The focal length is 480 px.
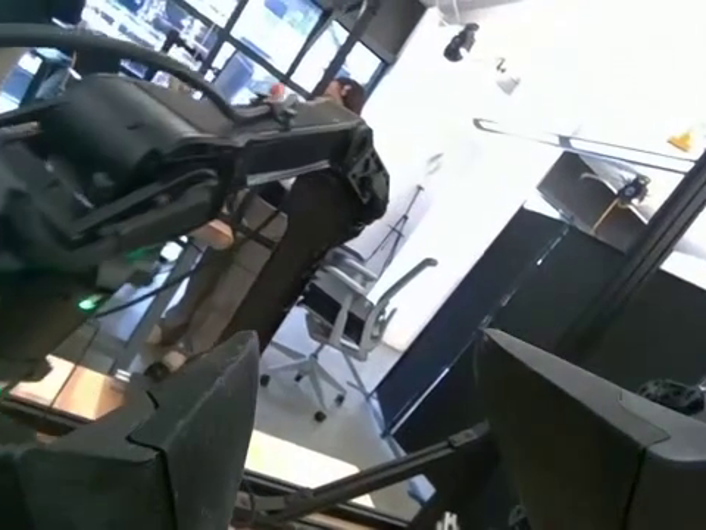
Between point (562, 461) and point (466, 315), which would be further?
point (466, 315)

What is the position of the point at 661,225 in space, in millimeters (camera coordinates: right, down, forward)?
(367, -46, 588)

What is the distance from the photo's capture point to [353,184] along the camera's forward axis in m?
0.395

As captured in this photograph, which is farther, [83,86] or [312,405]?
[312,405]

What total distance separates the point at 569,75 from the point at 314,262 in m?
4.509

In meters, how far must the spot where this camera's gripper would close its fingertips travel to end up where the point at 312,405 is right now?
2.798

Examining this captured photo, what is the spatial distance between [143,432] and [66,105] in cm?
19.0

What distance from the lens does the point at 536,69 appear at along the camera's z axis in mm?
4592

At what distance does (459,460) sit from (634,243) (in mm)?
346

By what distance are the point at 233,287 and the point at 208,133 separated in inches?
83.25

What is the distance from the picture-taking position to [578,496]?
0.237 feet

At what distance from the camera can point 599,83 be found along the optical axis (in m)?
3.873

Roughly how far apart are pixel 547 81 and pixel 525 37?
0.562 metres

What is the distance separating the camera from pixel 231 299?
2278 millimetres

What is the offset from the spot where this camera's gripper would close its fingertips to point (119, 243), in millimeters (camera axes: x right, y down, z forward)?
(-96, -29, 74)

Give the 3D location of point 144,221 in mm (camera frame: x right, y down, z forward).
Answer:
(-85, -18, 190)

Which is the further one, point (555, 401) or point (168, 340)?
point (168, 340)

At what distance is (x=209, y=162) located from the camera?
0.217 meters

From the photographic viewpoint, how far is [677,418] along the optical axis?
0.068 meters

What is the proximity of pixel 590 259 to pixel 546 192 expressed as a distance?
172.3cm

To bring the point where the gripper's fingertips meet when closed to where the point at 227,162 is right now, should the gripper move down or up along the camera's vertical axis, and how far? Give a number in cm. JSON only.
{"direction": "up", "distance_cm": 6.9}

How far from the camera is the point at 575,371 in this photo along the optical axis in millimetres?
84

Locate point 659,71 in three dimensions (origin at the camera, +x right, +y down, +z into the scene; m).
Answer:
(2.100, -1.329, 3.391)

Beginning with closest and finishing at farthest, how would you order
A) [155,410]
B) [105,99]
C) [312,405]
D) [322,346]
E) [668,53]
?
[155,410]
[105,99]
[312,405]
[322,346]
[668,53]

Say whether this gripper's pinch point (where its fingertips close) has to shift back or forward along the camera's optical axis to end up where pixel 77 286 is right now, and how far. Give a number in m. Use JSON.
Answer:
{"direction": "forward", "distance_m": 0.082}

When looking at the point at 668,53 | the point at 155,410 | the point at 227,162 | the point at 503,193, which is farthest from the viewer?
the point at 503,193

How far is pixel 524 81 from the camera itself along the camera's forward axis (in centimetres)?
469.8
